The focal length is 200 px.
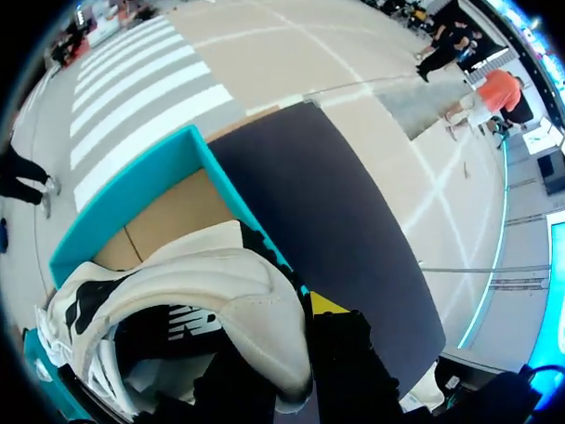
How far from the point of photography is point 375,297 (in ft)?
1.280

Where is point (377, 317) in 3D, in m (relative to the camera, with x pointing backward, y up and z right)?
(-0.382, -0.254, 0.227)

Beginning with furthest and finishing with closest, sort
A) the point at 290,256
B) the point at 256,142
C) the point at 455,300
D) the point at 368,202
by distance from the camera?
1. the point at 455,300
2. the point at 368,202
3. the point at 256,142
4. the point at 290,256

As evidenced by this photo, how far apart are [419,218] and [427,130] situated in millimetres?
1197

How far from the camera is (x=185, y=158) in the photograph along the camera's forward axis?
0.288m

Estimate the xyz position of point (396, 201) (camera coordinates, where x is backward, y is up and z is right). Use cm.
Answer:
(-136.0, 9.4, 89.4)

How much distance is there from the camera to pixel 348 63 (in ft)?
5.253

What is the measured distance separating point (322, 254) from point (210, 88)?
1.370 metres

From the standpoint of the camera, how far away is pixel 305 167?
1.350 ft

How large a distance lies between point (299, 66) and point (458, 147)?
2.510 meters

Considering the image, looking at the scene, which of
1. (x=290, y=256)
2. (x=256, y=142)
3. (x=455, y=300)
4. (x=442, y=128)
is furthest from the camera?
(x=442, y=128)

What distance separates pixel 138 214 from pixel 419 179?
197.0 cm

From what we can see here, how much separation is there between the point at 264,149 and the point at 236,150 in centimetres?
5.9

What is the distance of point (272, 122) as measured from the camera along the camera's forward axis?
1.368 feet

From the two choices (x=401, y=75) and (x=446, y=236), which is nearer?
(x=446, y=236)

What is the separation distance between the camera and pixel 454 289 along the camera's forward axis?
143.3cm

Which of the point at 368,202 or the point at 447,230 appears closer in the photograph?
the point at 368,202

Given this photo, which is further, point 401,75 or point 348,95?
point 401,75

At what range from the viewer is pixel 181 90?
3.561ft

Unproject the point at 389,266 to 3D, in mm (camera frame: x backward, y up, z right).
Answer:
(-412, -131, 260)

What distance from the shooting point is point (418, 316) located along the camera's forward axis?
16.08 inches

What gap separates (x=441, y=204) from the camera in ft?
4.980

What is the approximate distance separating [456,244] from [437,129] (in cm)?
147.8
